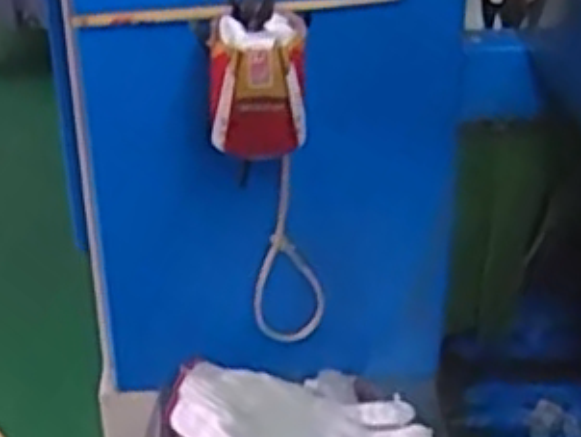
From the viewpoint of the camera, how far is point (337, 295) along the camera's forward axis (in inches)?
35.18

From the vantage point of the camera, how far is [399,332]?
36.60 inches

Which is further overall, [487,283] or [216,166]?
[487,283]

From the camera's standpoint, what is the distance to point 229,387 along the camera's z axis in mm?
876

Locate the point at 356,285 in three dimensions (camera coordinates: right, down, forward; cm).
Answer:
(5.4, 5.5, 89.4)

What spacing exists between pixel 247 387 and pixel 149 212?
162 millimetres

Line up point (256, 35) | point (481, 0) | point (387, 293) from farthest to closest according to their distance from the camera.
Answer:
point (387, 293) > point (481, 0) > point (256, 35)

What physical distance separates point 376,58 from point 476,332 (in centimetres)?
32.3

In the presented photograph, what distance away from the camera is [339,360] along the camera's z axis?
3.016ft

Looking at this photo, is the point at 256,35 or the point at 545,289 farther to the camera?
the point at 545,289

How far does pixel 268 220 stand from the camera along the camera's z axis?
0.86 m

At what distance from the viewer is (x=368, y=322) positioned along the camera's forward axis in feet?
3.00

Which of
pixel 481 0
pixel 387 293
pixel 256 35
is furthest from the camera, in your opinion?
pixel 387 293

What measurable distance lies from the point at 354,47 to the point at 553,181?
0.766 feet

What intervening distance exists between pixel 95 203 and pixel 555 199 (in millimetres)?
382

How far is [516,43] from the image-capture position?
2.562 feet

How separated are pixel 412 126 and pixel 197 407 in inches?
10.70

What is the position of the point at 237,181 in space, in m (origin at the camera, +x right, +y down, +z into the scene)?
(-0.042, -0.029, 0.861)

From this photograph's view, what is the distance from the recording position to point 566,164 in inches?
35.05

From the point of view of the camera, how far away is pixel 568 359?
1.05 meters

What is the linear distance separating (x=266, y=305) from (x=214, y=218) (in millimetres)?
84

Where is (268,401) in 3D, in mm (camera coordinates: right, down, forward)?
(-18, 146, 875)

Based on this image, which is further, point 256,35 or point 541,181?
point 541,181
